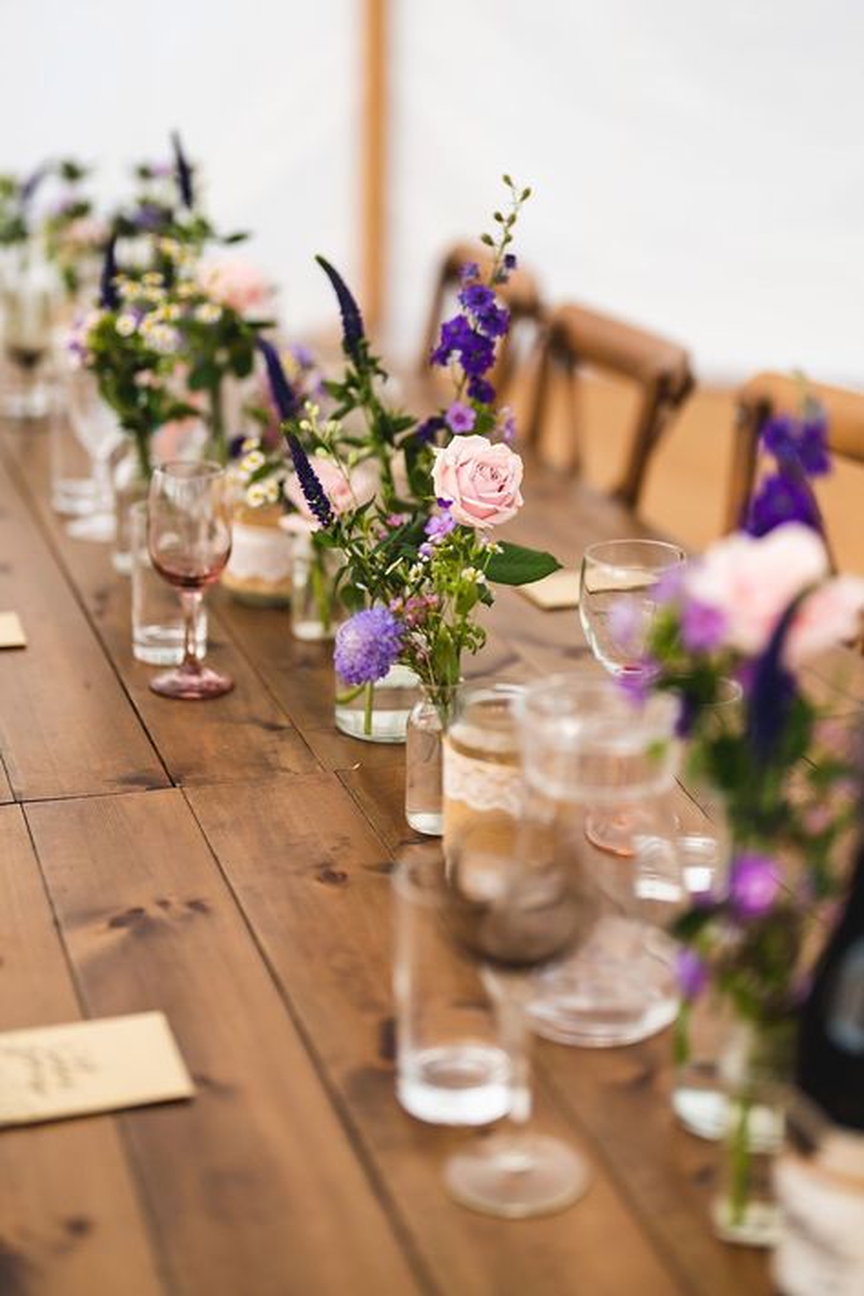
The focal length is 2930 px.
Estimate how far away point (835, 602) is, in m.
1.31
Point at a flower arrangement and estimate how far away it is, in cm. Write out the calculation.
Position in the image: (416, 491)
Endpoints: (369, 709), (507, 177)
Size in pixels = √((507 − 369)² + (709 − 177)²) = 550 px
Physical size ≈ 35.3 cm
Depth = focal length × physical size / size in pixels = 2930 × 35.3 / 550 = 188.1 cm
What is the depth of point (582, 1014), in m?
1.56
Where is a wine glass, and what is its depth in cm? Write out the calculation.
Position in the image: (505, 950)
Endpoints: (516, 1216), (524, 830)
Size in pixels = √((524 − 516)² + (1216 − 830)²) = 386 px
Physical size ≈ 18.5 cm
Depth = focal length × physical size / size in pixels = 2930 × 18.5 / 386 = 140.4 cm
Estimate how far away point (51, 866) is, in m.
1.75
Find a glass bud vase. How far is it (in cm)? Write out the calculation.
Position in the image: (753, 1132)
Endpoints: (744, 1245), (761, 1023)
Size in pixels = √((761 − 744)² + (1245 − 1023)²) = 223 px
Physical size ≈ 10.5 cm
Depth = focal length × physical size / size in pixels = 2930 × 10.5 / 223 = 138.0 cm
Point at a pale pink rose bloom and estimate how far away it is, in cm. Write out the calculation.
Position in the image: (757, 580)
Endpoints: (717, 607), (819, 538)
Size in pixels = √((819 − 717)² + (607 − 538)²) = 123 px
Physical size ≈ 5.5 cm
Depth = focal length × physical size / size in pixels = 2930 × 5.5 / 123 = 131.0 cm
